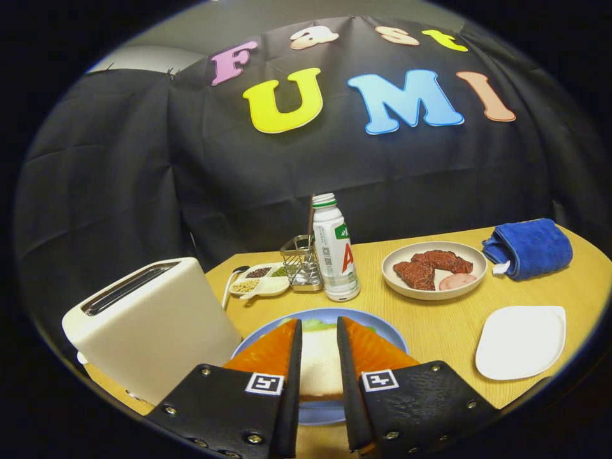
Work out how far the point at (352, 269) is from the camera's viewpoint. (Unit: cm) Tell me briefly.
Approximately 33.3 cm.
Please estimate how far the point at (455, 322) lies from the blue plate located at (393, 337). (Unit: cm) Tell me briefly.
Around 10.5 cm.
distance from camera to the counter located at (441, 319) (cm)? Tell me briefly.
Approximately 21.4 cm.
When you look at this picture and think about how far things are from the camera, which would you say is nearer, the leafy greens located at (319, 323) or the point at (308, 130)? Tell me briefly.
The leafy greens located at (319, 323), it seems.
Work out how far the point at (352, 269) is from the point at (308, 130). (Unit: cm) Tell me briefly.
Around 53.4 cm, point to point.
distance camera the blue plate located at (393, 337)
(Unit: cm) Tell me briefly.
Roughly 18.8 cm.
